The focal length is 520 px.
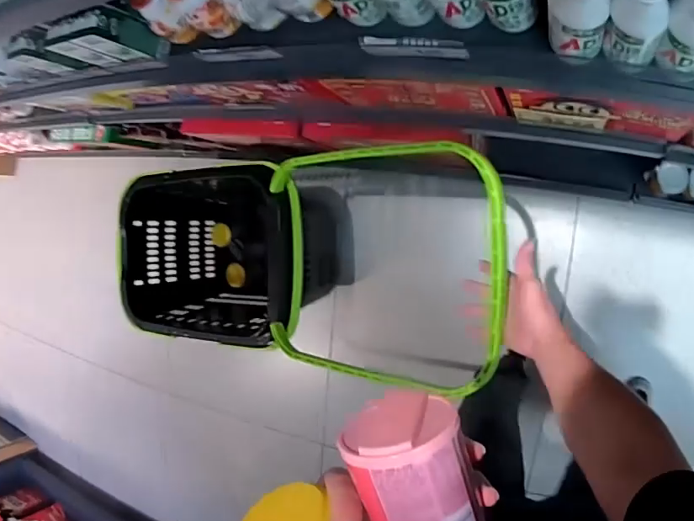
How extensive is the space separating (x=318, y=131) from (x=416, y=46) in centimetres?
50.1

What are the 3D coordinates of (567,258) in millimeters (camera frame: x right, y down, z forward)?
(515, -7, 1136)

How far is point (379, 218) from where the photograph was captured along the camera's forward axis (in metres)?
1.308

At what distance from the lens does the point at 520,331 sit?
61.5 centimetres

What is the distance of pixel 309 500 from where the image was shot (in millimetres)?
266

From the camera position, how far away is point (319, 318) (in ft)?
4.554

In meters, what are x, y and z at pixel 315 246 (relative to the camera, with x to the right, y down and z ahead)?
(-0.075, -0.033, 1.223)

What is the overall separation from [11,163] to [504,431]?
2189 mm

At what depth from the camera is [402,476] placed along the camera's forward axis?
238 millimetres

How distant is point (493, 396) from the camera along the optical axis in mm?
958

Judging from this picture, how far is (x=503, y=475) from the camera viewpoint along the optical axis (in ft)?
2.329

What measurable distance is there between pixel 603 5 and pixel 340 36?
288 mm

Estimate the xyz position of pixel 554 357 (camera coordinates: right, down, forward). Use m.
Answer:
(0.230, 0.109, 0.539)

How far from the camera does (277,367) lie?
4.723ft

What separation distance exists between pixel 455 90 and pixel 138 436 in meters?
1.565

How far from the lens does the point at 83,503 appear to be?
69.41 inches
